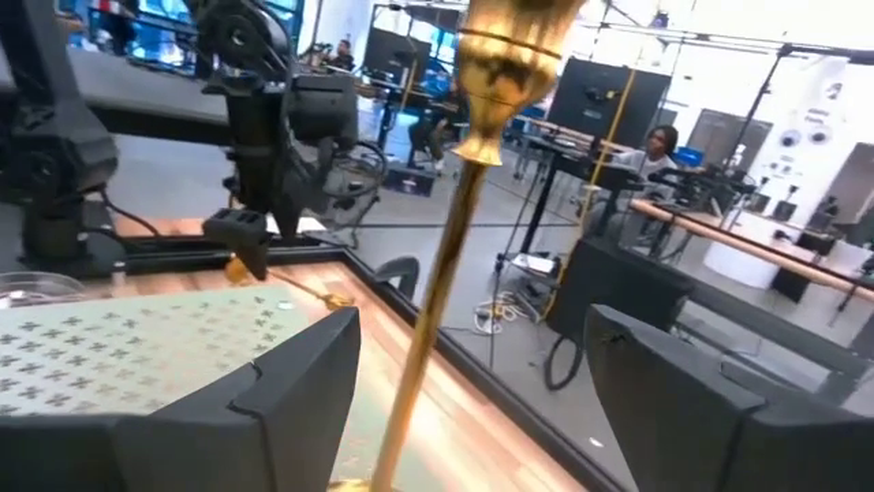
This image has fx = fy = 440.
Aligning with the gold candle stick holder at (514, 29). Lateral correction? Vertical correction?
[A] 0.2 inches right, 2.6 inches down [B] 0.2 inches right, 2.6 inches up
Answer:
[B]
